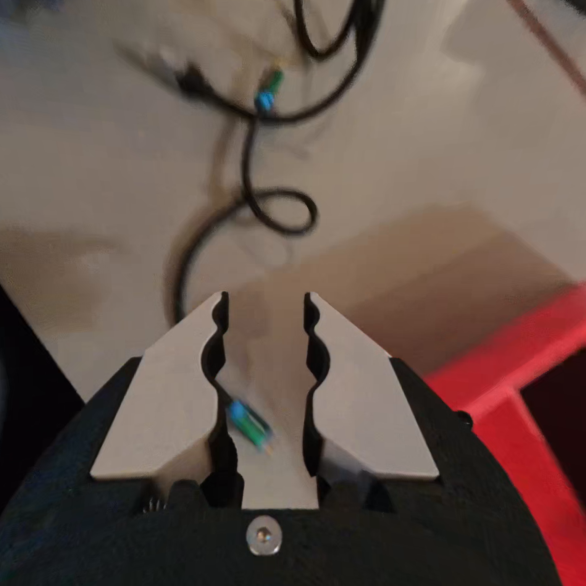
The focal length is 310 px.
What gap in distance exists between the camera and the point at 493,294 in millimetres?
299

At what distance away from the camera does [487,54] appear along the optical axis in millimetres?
373

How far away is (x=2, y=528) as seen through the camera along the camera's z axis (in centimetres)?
4.6

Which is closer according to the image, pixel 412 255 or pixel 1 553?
pixel 1 553

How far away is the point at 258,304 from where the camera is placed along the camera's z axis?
24.4 centimetres

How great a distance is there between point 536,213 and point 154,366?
0.386 meters

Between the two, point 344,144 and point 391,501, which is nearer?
point 391,501

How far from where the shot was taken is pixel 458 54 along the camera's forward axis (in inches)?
14.28

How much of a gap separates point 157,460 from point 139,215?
222mm

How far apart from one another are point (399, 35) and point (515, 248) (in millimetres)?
242

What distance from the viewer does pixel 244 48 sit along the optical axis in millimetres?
299

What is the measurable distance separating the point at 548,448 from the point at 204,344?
31.7 centimetres

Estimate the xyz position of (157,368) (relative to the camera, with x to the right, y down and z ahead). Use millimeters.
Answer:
(-40, 23, 85)

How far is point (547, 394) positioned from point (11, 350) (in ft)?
1.572

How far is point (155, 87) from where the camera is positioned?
0.267 m

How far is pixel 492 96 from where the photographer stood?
0.359 meters

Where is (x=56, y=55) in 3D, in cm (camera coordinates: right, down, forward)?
(-19.2, -18.9, 25.2)

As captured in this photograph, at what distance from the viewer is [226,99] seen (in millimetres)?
281

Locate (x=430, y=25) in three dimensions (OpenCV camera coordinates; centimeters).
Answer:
(13.9, -27.4, 36.3)

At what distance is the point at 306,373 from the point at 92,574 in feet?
0.672

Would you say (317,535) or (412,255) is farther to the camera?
(412,255)
